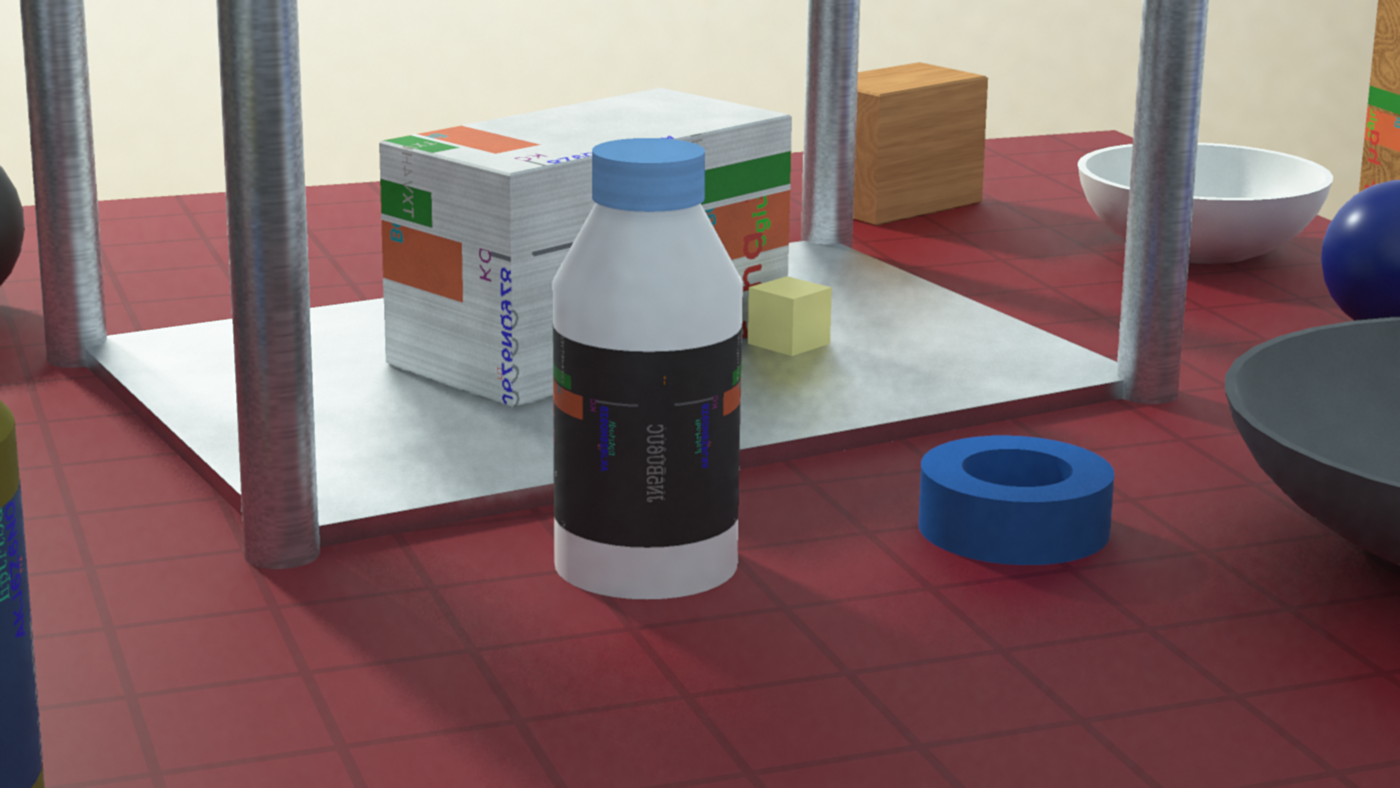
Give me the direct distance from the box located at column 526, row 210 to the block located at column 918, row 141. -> 32cm
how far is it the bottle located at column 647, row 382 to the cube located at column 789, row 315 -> 21cm
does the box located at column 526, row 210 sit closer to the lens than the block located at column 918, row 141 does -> Yes
